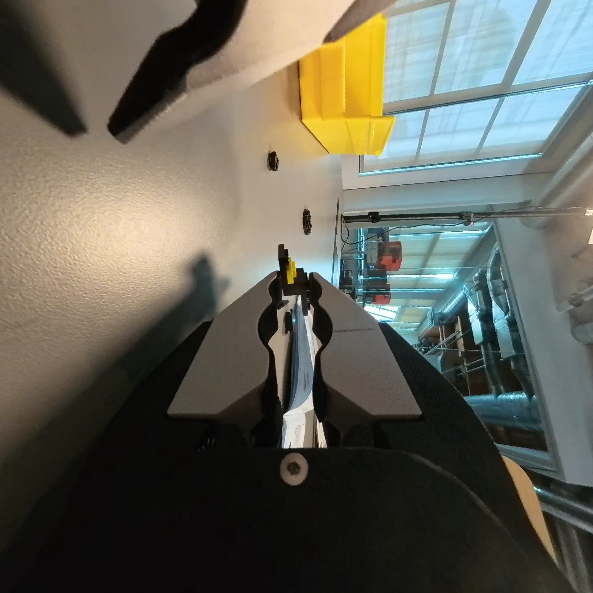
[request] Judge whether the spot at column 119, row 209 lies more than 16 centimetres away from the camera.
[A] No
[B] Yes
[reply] [A]
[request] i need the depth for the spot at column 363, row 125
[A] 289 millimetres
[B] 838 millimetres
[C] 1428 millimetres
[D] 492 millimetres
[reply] [A]
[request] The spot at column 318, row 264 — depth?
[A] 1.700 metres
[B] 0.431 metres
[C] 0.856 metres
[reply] [B]
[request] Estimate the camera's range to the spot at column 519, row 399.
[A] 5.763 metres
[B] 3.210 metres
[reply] [B]
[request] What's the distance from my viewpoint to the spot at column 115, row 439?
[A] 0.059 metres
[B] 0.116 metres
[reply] [A]
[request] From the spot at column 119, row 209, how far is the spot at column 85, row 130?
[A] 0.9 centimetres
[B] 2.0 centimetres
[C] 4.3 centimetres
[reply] [B]
